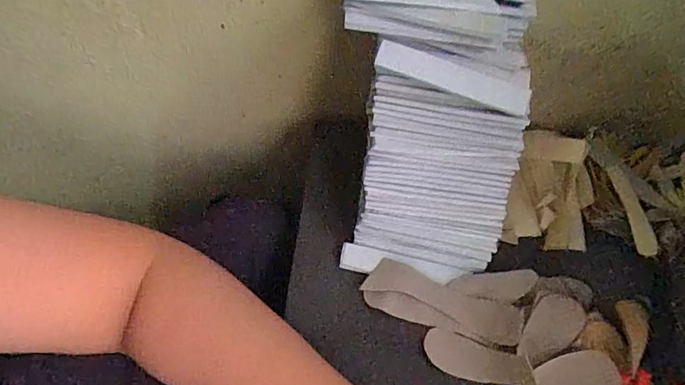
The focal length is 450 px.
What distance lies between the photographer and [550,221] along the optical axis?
14.93 inches

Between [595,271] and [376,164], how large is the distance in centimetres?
20.9

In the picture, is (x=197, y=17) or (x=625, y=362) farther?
(x=197, y=17)

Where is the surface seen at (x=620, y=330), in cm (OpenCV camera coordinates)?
(21.1, 10.4, 34.1)

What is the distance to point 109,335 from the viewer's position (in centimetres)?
29.6

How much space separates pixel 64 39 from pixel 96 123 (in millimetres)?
112

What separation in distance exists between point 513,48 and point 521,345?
0.681 feet

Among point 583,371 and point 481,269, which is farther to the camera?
point 481,269

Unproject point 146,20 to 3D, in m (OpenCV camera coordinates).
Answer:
(-0.180, -0.159, 0.409)

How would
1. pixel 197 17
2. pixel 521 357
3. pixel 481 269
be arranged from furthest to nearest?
pixel 197 17
pixel 481 269
pixel 521 357

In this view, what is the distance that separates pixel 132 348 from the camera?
30.0 cm

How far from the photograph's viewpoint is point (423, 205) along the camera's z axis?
345 mm

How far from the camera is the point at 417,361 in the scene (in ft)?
1.067

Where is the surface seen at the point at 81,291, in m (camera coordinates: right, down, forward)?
(-0.159, 0.060, 0.283)

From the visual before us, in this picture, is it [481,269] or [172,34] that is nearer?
[481,269]

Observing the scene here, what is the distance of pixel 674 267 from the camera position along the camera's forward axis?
368mm

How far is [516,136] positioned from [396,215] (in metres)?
0.106

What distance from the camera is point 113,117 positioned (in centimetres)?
50.6

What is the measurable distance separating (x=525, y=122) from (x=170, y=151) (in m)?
0.411

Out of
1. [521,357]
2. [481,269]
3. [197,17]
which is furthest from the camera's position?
[197,17]

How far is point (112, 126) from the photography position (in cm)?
52.2

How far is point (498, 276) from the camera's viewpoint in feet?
1.167

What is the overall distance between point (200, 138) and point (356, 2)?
0.302 metres
